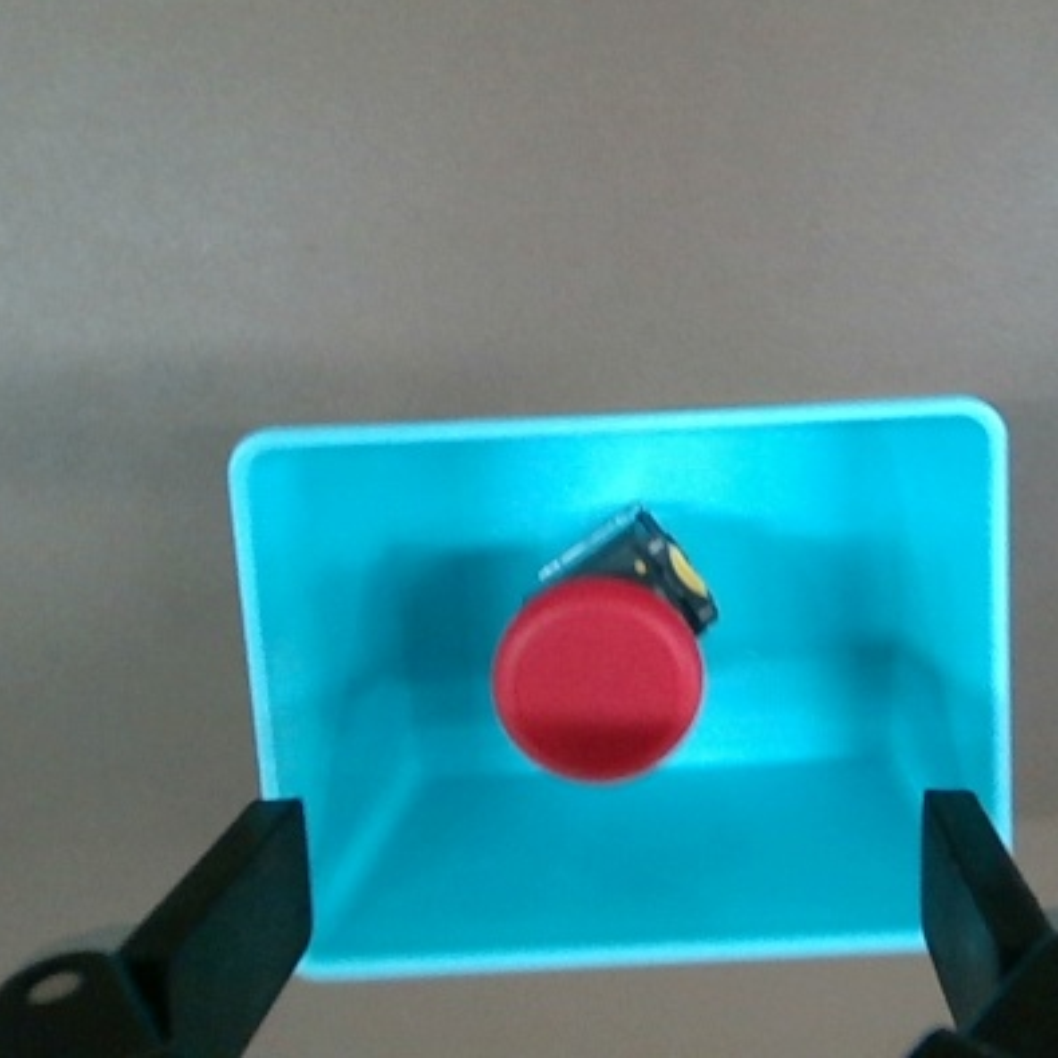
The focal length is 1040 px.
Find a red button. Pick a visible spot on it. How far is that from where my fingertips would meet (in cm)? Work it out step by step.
Where the fingertips would meet: at (620, 819), depth: about 16.4 cm
Red button: at (598, 668), depth: about 18.8 cm
Forward = object depth - fingertip depth = 18.8 - 16.4 = 2.4 cm
Right of the fingertips: about -0.6 cm
Down from the fingertips: about -1.8 cm
Total distance = sqrt(forward^2 + right^2 + down^2) = sqrt(2.4^2 + (-0.6)^2 + (-1.8)^2) = 3.1 cm
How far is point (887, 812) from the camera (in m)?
0.247
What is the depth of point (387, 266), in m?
0.258
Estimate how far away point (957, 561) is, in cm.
21.5
